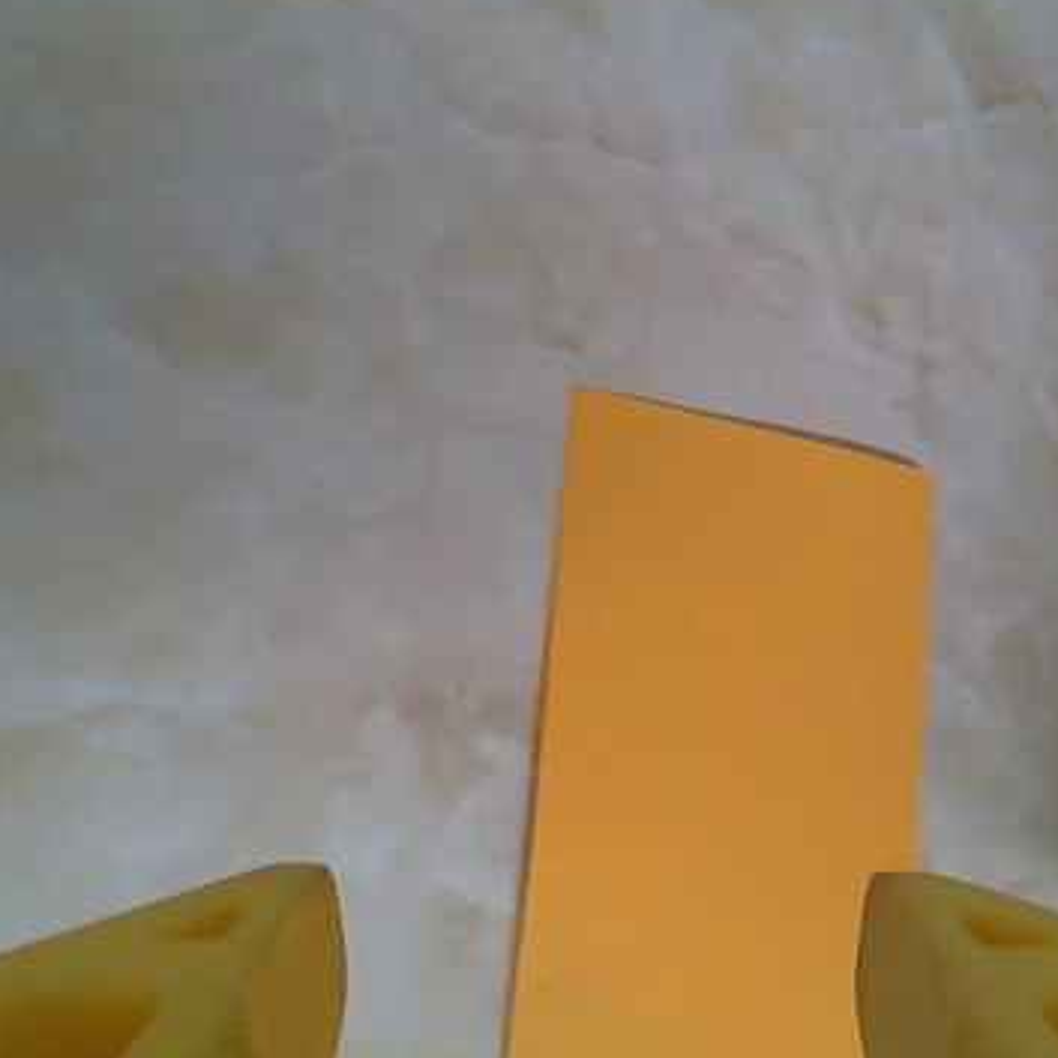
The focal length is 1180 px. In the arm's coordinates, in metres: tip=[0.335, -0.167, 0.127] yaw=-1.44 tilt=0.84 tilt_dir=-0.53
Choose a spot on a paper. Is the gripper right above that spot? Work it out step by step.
Paper: pixel (732, 759)
Spot straight below the gripper: (195, 811)
Gap right in the image ~ 0.107 m
Gap up in the image ~ 0.006 m
Image right, in the arm's axes = (cos(yaw), sin(yaw)) = (cos(-1.44), sin(-1.44)) = (0.130, -0.991)
Image up, in the arm's axes = (-sin(yaw), cos(yaw)) = (0.991, 0.130)
Move = gap right * image right + gap up * image up = 0.107 * (0.130, -0.991) + 0.006 * (0.991, 0.130) = (0.020, -0.105) m
Goal = tip + move = (0.335, -0.167) + (0.020, -0.105) = (0.355, -0.272) m
Distance to move = sqrt(0.020**2 + (-0.105)**2) = 0.107 m
Lined up (within 0.02 m)? 0.107 >= 0.02, so no
